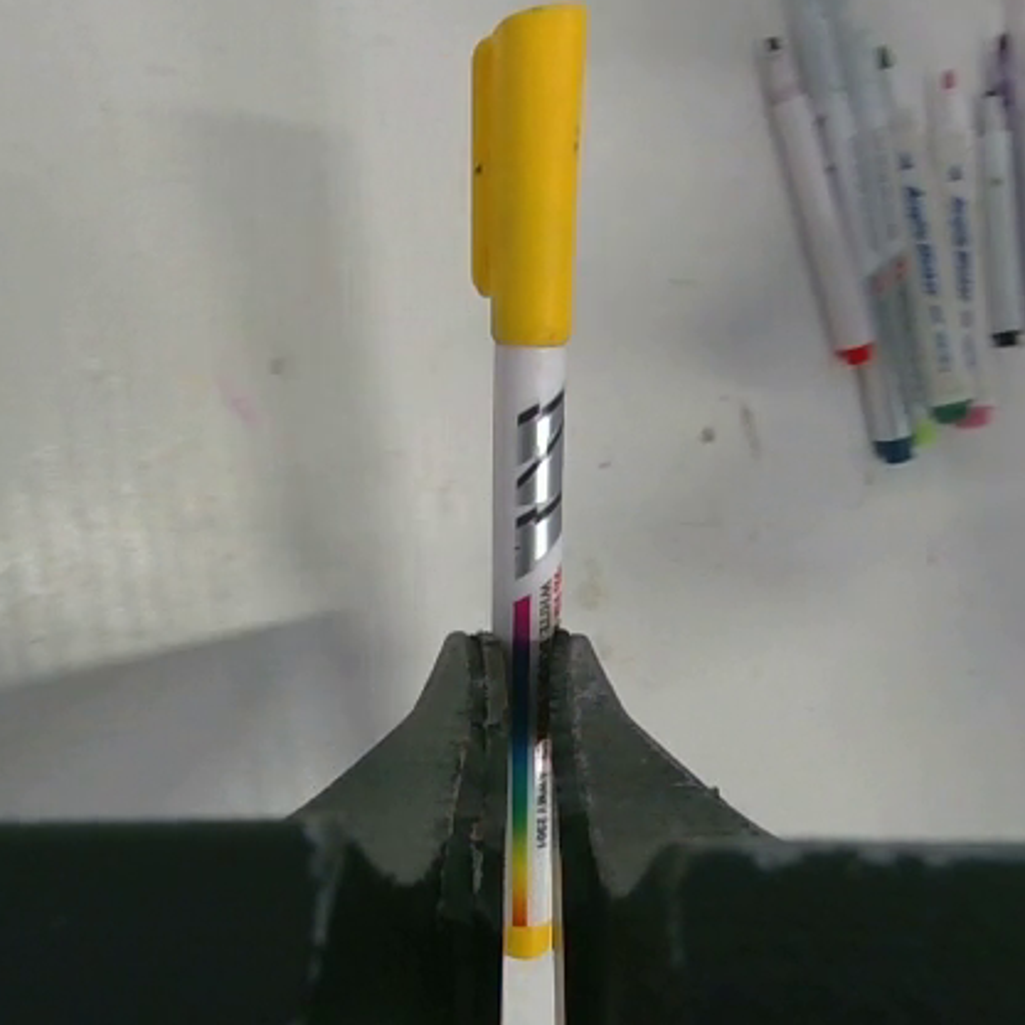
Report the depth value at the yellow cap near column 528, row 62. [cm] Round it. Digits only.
12
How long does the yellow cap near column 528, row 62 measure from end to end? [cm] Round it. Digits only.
4
